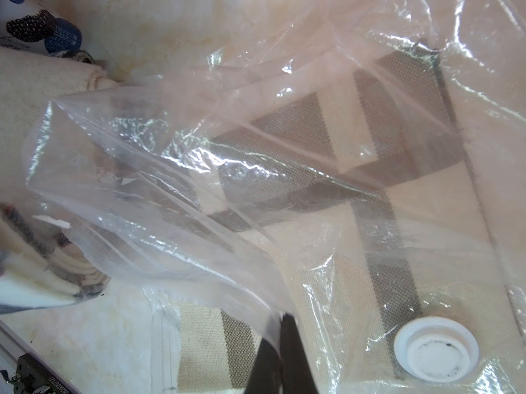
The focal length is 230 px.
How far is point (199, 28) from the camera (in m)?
0.264
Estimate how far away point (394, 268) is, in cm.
19.6
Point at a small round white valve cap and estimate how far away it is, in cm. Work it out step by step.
Location: (437, 348)
Edges: (431, 381), (441, 317)
Size in pixels = √((441 − 431)² + (381 − 317)²) = 65 px
True size ≈ 4.9 cm
Distance = focal length × true size / size in pixels = 230 × 4.9 / 65 = 17.3 cm
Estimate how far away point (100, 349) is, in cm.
32.9
